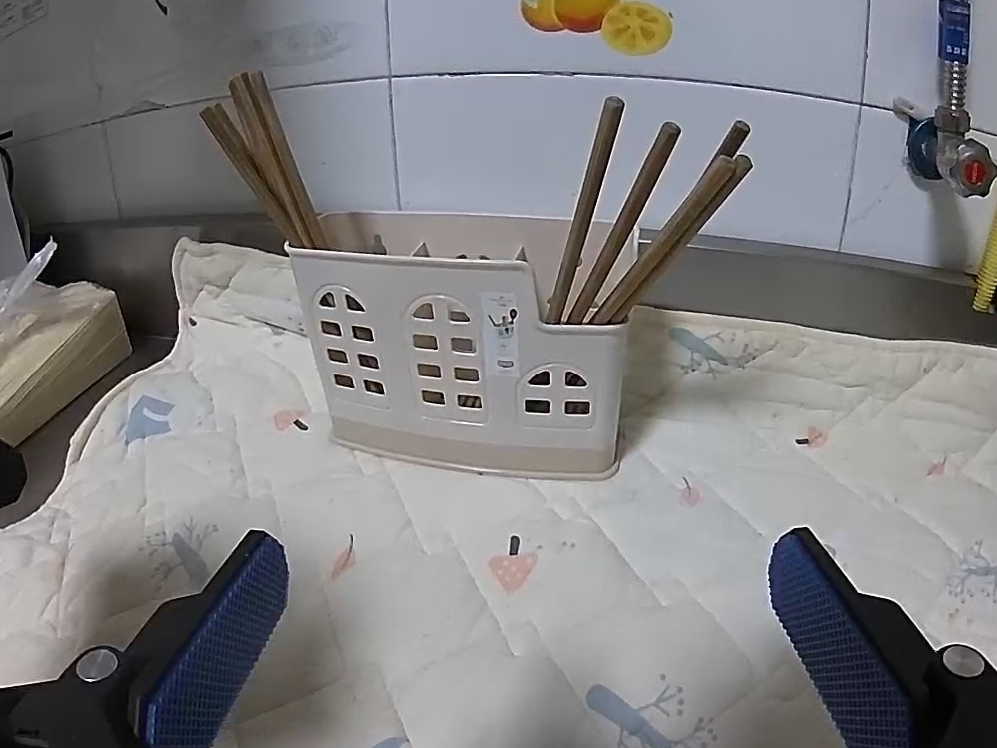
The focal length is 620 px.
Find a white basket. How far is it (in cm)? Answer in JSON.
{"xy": [439, 360], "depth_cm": 34.0}
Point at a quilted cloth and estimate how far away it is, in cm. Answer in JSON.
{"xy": [527, 734], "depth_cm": 22.9}
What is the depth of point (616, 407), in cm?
34.9
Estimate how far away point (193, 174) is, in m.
0.485
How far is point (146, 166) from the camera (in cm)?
49.1
